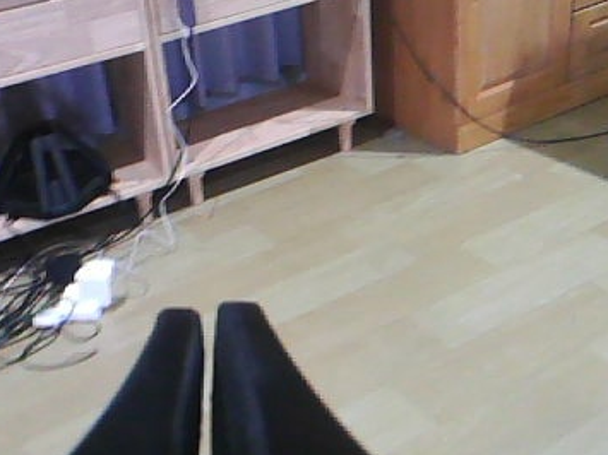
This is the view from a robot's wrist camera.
Roughly how far is the surface at 298,395 from the surface at 302,293 in the actual scene?

Measured in 3D, the distance from the surface at 298,395 to the surface at 302,293 is 1.66 meters.

For this image, is the camera closer to the surface at 302,293 or not, when compared with the surface at 298,395? True or false?

False.

The surface at 470,159 or the surface at 194,413: which one is nearer the camera?

For the surface at 470,159 versus the surface at 194,413, closer to the camera is the surface at 194,413.

What's the depth to the surface at 454,354?

The surface at 454,354 is at a depth of 1.57 meters.

In the actual world, the surface at 391,418 is how far from the surface at 470,159?

Measured in 3D, the distance from the surface at 391,418 to the surface at 470,159 is 0.94 meters.

Between the surface at 244,372 and the surface at 194,413, how far is it?

The 3D distance between the surface at 194,413 and the surface at 244,372 comes to 0.01 meters.

in the picture how much farther away the surface at 391,418 is than the surface at 244,372

The difference in camera distance, the surface at 391,418 minus the surface at 244,372, is 1.35 meters.

